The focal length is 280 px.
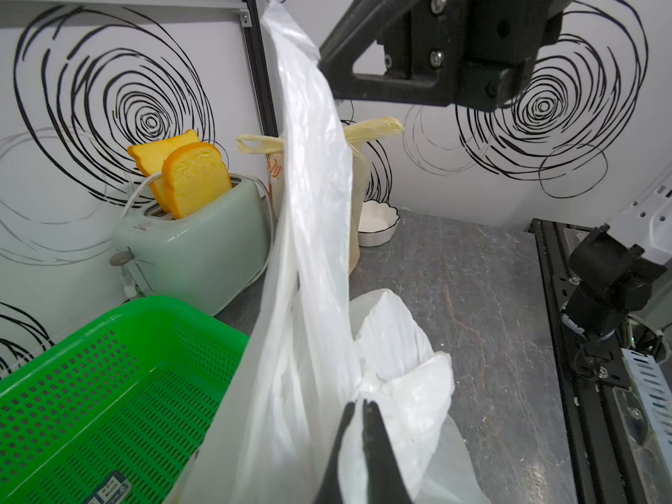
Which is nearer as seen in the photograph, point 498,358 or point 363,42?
point 363,42

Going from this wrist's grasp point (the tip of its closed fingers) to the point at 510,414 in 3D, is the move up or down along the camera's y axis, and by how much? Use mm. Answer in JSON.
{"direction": "down", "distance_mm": 141}

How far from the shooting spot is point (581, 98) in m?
0.506

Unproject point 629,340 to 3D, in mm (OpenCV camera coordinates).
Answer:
(458, 129, 395)

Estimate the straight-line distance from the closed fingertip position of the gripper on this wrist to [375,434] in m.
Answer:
0.022

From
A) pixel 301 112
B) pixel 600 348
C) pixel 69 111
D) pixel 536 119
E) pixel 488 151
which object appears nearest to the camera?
pixel 301 112

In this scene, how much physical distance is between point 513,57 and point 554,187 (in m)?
0.625

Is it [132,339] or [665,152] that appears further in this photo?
[665,152]

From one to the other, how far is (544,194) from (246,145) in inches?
25.54

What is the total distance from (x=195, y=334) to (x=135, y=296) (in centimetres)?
22.4

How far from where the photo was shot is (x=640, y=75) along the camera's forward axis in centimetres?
45.6

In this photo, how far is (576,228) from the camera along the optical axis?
60.9cm

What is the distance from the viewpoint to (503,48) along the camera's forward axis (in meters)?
0.134

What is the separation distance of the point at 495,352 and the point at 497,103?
37.0 centimetres

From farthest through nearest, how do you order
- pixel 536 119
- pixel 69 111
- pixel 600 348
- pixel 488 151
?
pixel 488 151 > pixel 536 119 > pixel 69 111 > pixel 600 348

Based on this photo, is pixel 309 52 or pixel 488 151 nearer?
pixel 309 52

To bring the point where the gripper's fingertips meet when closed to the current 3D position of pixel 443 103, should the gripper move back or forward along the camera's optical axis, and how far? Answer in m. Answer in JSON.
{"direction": "forward", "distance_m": 0.061}

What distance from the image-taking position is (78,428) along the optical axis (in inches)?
14.33

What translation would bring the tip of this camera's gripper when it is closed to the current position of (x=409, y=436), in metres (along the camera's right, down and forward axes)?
(0.019, 0.013, 0.007)

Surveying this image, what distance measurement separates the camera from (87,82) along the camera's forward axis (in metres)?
0.483

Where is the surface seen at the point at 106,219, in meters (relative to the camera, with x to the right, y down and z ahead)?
(-0.405, -0.054, 0.541)

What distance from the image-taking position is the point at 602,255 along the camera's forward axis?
0.337m

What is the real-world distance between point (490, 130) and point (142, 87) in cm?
70.3

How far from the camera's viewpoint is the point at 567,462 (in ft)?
0.953

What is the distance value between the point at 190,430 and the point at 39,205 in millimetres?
392

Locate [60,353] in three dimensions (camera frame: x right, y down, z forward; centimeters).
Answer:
(-31.2, 10.9, 34.9)

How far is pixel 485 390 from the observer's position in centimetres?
36.0
